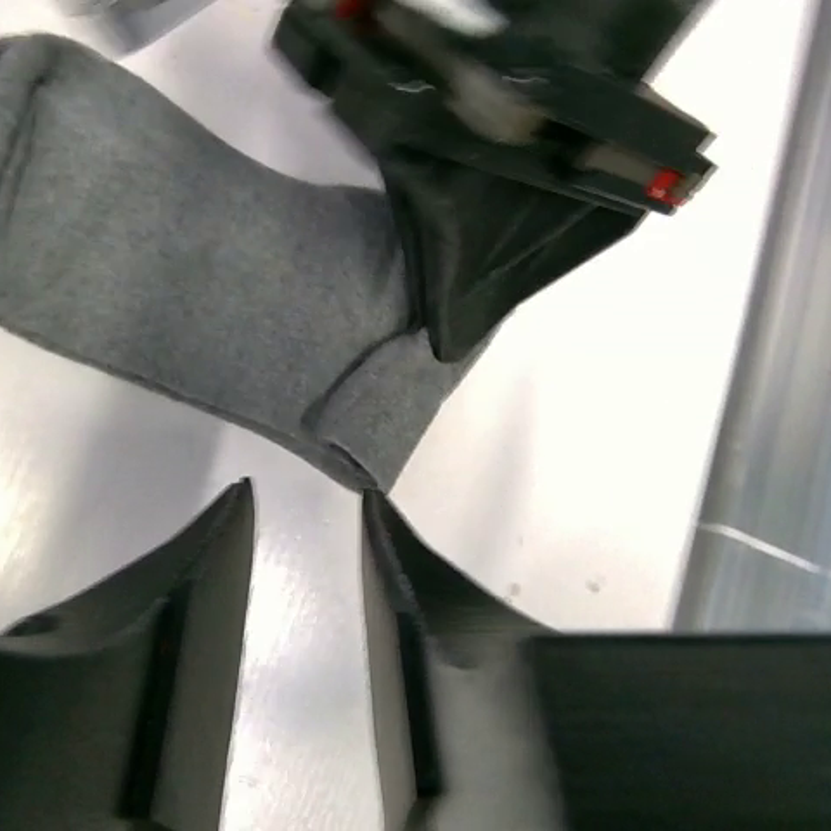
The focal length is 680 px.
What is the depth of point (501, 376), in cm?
27.0
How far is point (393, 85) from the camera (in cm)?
12.9
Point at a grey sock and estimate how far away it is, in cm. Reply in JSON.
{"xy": [71, 206], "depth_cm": 20.9}
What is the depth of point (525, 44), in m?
0.120
